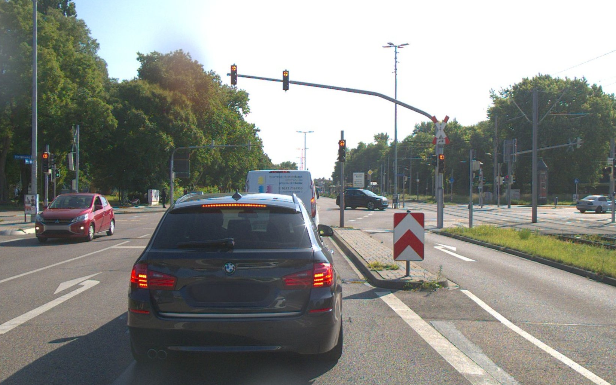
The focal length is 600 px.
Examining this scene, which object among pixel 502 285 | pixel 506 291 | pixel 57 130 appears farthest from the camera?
pixel 57 130

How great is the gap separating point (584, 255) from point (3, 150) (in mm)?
51318

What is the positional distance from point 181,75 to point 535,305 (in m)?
57.7

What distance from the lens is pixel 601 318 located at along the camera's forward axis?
7745mm

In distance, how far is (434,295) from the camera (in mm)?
9037

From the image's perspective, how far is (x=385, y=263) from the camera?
11446 mm

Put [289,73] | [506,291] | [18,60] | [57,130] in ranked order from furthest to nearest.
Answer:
[57,130], [18,60], [289,73], [506,291]

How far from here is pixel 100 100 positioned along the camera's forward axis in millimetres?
51733

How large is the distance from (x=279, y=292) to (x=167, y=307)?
851mm

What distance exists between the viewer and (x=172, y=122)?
186 feet

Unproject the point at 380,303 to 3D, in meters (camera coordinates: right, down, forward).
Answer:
(0.99, 1.43, 8.22)

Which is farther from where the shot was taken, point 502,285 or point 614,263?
point 614,263

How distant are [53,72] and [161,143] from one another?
39.9 feet

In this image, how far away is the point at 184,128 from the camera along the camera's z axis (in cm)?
5839

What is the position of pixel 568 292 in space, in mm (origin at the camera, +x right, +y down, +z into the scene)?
(4060, 1491, 9537)

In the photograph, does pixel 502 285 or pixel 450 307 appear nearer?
pixel 450 307

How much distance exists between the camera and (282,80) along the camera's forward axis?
1057 inches

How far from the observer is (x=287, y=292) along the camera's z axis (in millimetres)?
4316

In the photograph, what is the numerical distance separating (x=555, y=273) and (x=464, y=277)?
2.52m

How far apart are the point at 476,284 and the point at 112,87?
5443cm

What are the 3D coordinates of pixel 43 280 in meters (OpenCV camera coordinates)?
(-4.60, 1.46, 10.40)

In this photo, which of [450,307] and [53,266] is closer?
[450,307]

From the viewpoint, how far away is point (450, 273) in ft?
36.3
